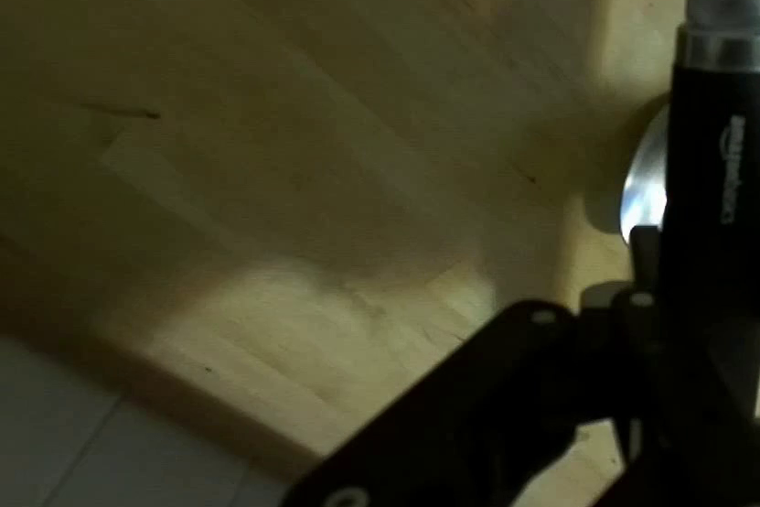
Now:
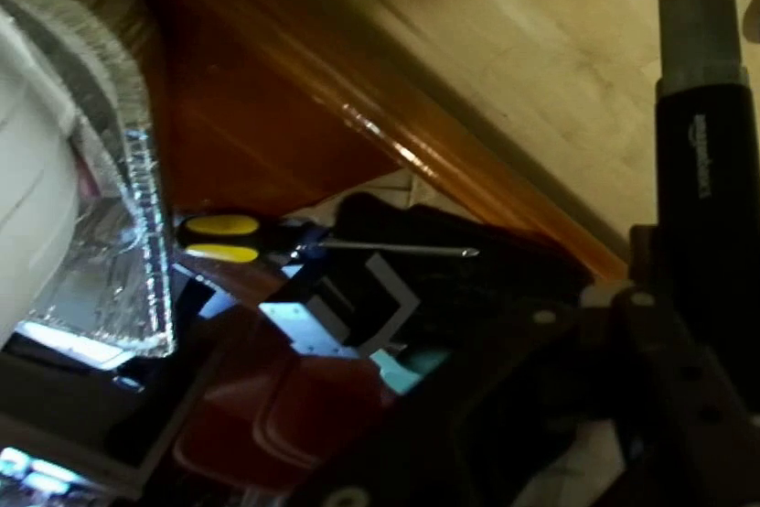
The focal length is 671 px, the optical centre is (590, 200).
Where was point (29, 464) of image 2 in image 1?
out of view
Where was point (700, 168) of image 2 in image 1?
moved
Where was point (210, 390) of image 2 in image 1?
out of view
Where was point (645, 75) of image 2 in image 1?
[435, 293]
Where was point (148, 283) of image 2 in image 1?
out of view
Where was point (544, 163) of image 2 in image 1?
[295, 434]
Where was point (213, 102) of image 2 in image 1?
out of view
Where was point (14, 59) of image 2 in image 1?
out of view
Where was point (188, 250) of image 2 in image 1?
out of view
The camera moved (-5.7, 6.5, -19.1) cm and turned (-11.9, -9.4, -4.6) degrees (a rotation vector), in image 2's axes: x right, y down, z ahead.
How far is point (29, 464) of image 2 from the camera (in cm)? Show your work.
Same point in image 1: out of view, so can't triangulate
Depth ≈ 273.1 cm
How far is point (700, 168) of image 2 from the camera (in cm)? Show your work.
Same point in image 1: it moved, so can't triangulate
Depth ≈ 16.9 cm
